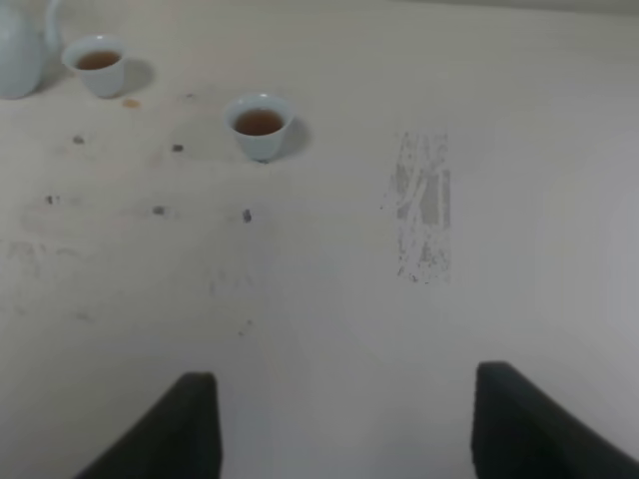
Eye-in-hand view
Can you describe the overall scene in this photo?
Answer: A worn, pale surface with dark scuffs and marks fills most of the view. Two small white cups holding a brown liquid stand on it, with part of a white pot at the upper left edge. Two dark, blurry gripper fingers reach in from the bottom.
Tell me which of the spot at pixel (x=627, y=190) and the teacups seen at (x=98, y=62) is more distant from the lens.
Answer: The teacups seen at (x=98, y=62).
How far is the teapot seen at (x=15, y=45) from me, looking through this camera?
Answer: 56.9cm.
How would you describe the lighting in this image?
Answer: The lighting is dim and rather flat, giving the picture a dull, greyish look.
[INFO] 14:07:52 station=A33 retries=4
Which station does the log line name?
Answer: A33
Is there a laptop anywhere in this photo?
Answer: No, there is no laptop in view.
